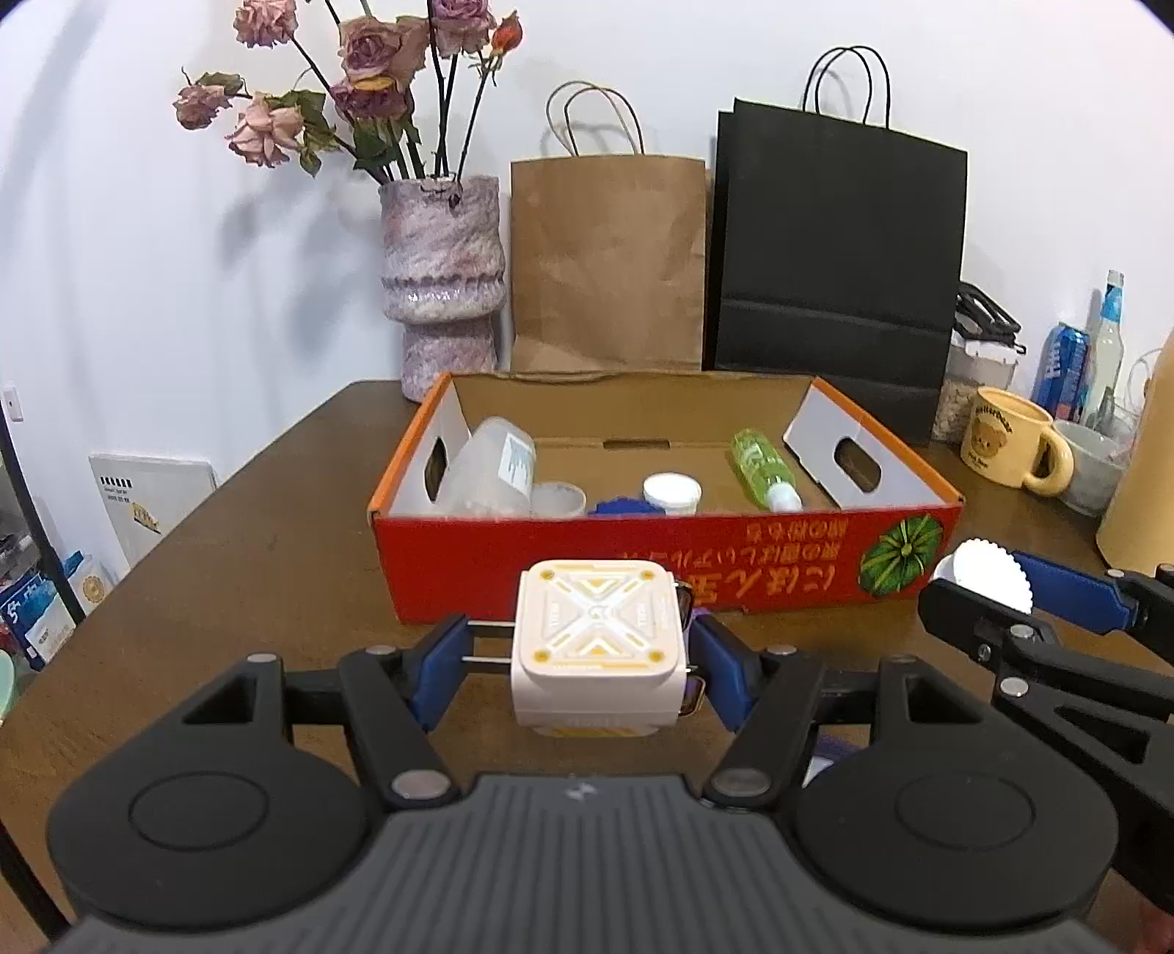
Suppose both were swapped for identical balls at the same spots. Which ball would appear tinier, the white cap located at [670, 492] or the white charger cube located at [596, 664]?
the white cap
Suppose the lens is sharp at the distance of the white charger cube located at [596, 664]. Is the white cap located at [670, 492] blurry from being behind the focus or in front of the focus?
behind the focus
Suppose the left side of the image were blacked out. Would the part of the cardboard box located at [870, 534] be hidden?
no
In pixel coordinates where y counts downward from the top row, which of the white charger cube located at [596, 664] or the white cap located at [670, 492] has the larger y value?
the white charger cube
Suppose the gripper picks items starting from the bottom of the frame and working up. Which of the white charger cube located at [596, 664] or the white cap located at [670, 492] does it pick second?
the white cap
